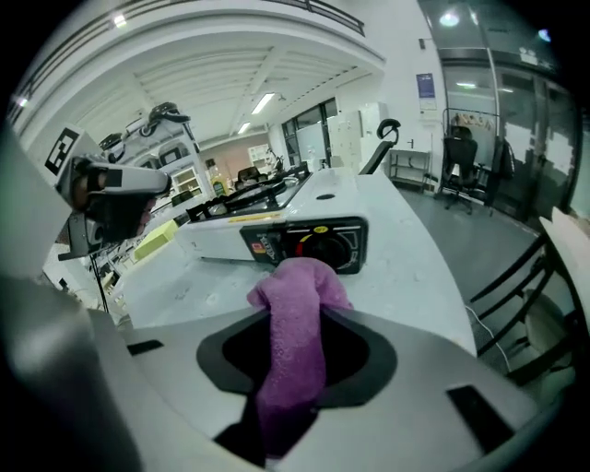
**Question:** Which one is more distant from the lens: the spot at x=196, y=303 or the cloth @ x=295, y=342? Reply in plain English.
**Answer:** That's the spot at x=196, y=303.

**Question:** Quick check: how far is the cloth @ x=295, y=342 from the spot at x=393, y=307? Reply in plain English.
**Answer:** approx 9.9 centimetres

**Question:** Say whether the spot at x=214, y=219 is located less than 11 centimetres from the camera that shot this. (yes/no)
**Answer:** no

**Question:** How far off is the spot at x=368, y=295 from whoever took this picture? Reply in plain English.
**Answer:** It's about 12.9 centimetres away.

